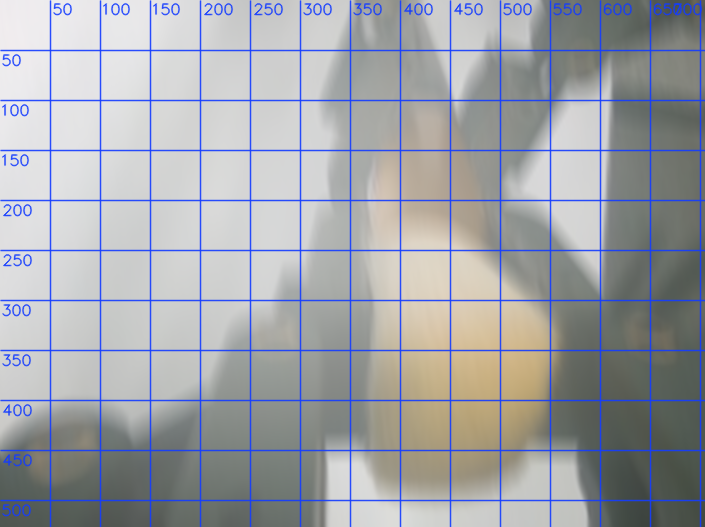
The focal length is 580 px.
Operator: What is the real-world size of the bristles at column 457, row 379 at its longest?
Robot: 3.2 cm
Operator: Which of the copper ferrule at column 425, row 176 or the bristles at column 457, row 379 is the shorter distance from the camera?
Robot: the bristles
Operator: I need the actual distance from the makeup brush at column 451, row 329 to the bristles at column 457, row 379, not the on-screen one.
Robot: 0.6 cm
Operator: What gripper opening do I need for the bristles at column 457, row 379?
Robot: 2.2 cm
